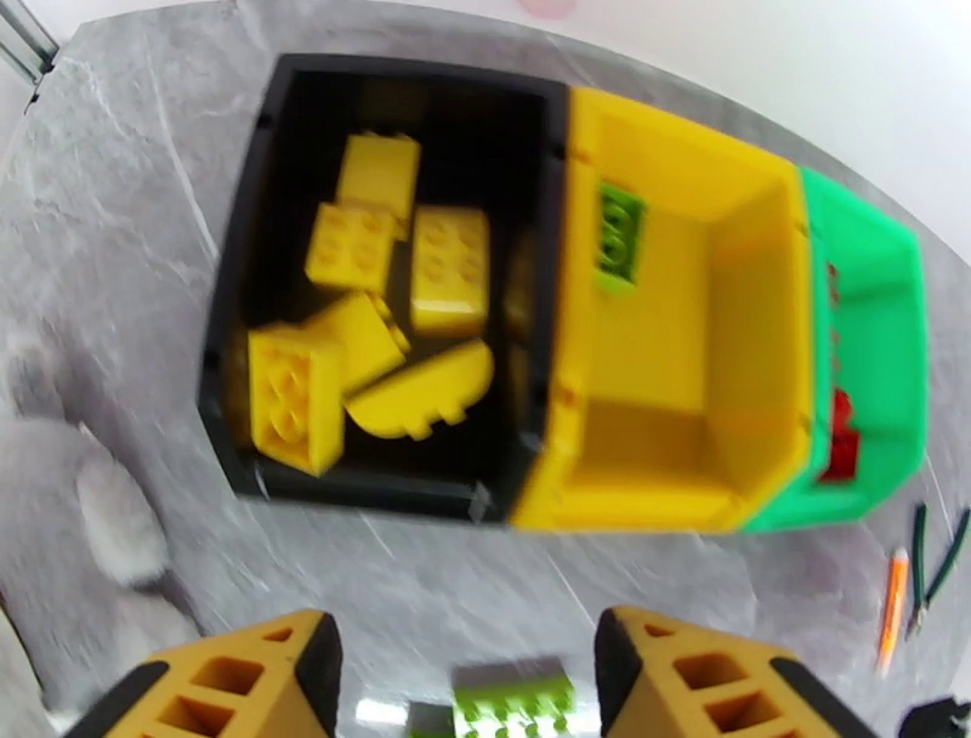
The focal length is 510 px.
Q: If the smooth yellow bin seen at [679, 416] were shoved to the left across the picture, would it head toward the edge or the middle?
A: the middle
Q: Of the two upright gridlines in a rule-of-thirds overlay, which one, left or right, is closer to the smooth yellow bin seen at [679, 416]?
A: right
